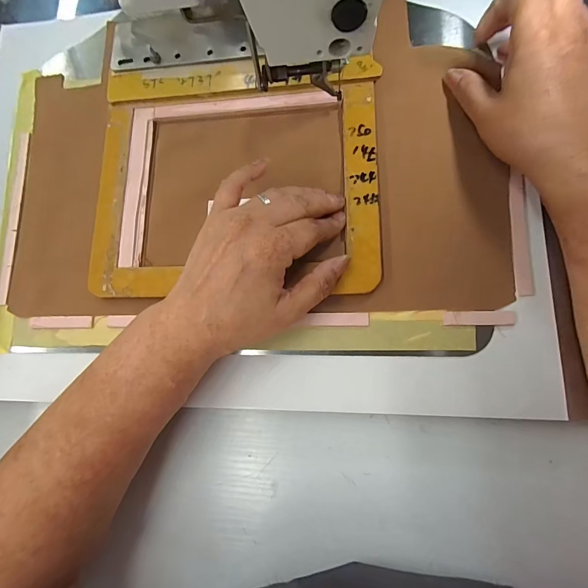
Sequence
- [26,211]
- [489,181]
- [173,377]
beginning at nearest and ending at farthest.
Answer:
[173,377] → [489,181] → [26,211]

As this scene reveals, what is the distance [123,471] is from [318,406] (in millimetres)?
139

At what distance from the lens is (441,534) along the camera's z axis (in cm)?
24.6

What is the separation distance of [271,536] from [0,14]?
0.581 m

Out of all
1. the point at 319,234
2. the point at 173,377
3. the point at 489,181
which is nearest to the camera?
the point at 173,377

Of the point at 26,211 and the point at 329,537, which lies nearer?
the point at 329,537

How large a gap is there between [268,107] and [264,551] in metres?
0.354

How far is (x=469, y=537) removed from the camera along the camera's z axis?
243 mm

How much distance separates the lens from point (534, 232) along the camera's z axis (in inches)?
10.05

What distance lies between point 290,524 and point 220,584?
0.064m

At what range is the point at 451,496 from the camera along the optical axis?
0.823 feet

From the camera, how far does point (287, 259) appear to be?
0.220m

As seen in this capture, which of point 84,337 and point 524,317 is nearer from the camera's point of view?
point 524,317

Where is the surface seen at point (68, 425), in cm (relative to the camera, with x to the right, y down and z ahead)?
(-13.4, 7.8, 20.6)

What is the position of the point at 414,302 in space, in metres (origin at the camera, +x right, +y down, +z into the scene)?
(0.089, 0.007, 0.257)

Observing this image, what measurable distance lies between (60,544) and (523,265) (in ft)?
1.159

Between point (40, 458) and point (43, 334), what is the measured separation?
128mm

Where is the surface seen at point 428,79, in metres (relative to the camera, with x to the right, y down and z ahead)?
(0.110, -0.175, 0.284)

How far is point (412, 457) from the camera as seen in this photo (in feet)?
0.851

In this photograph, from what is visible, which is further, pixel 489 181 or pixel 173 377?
pixel 489 181

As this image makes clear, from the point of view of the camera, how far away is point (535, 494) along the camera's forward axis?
0.797ft

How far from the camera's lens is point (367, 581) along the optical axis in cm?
22.1

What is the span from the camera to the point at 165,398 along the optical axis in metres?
0.215
